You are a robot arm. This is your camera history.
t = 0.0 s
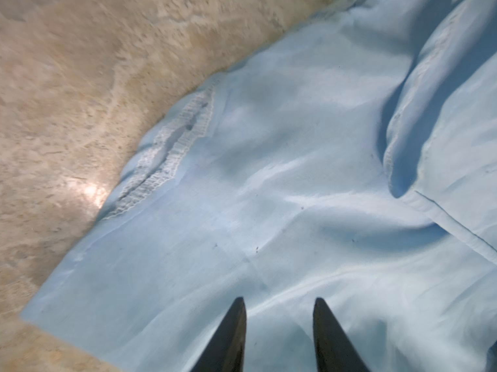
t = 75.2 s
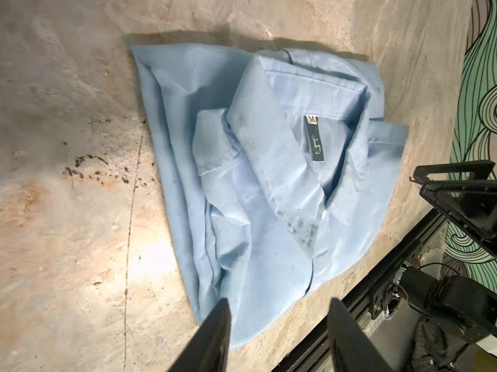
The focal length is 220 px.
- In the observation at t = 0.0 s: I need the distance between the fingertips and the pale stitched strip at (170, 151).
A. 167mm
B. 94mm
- B
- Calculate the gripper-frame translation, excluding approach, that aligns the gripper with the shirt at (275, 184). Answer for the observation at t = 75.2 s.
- 1mm to the left, 11mm up
